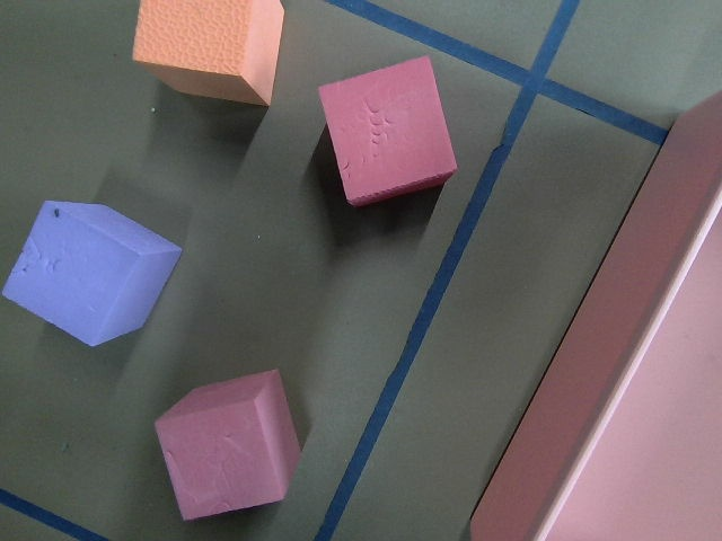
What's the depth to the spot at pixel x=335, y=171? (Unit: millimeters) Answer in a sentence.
From where the picture was taken, the spot at pixel x=335, y=171 is about 330 mm away.
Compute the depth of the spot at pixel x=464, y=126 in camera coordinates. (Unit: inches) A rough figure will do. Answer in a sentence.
Measured from the camera, the spot at pixel x=464, y=126 is 13 in away.
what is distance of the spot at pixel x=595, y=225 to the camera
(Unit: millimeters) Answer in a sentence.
From the viewpoint of this photo, the spot at pixel x=595, y=225 is 323 mm away.
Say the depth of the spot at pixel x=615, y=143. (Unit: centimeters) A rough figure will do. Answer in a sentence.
In camera coordinates, the spot at pixel x=615, y=143 has a depth of 32 cm.
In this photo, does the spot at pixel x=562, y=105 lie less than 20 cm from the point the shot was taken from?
nope
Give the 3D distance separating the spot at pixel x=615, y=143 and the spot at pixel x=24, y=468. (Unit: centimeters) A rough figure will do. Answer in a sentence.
In the real scene, the spot at pixel x=615, y=143 and the spot at pixel x=24, y=468 are separated by 44 cm, point to point.
